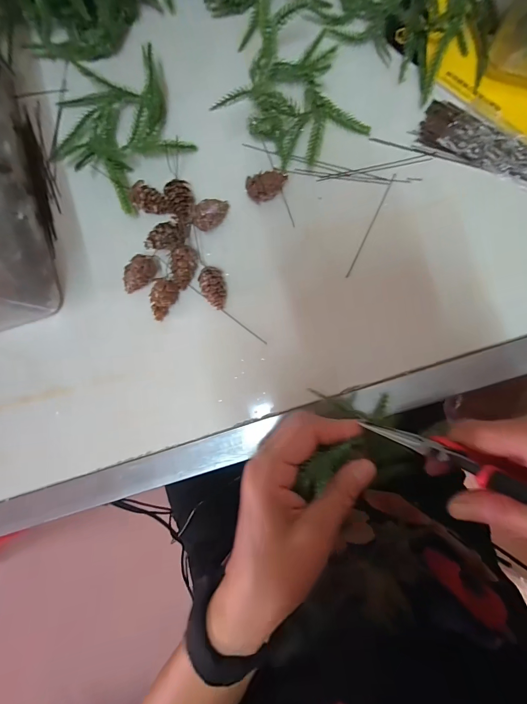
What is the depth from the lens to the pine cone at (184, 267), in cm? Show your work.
Edge pixels: (184, 244), (184, 290)
Real span parallel to the image plane ≈ 4.0 cm
Span in pixels = 290 - 244 = 46 px
Focal length ≈ 340 px
Depth = focal length * real span / span in pixels = 340 * 4.0 / 46 = 29.6 cm
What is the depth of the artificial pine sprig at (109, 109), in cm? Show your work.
Edge pixels: (75, 64), (130, 189)
Real span parallel to the image plane ≈ 12.1 cm
Span in pixels = sqrt((130 - 75)^2 + (189 - 64)^2) = 137 px
Depth = focal length * real span / span in pixels = 340 * 12.1 / 137 = 30.0 cm
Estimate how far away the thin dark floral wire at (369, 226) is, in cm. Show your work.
Edge pixels: (394, 174), (346, 278)
Real span parallel to the image plane ≈ 10.0 cm
Span in pixels = sqrt((394 - 346)^2 + (278 - 174)^2) = 115 px
Depth = focal length * real span / span in pixels = 340 * 10.0 / 115 = 29.6 cm
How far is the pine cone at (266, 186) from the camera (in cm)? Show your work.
Edge pixels: (245, 190), (287, 177)
Real span parallel to the image plane ≈ 3.7 cm
Span in pixels = sqrt((287 - 245)^2 + (190 - 177)^2) = 44 px
Depth = focal length * real span / span in pixels = 340 * 3.7 / 44 = 28.6 cm
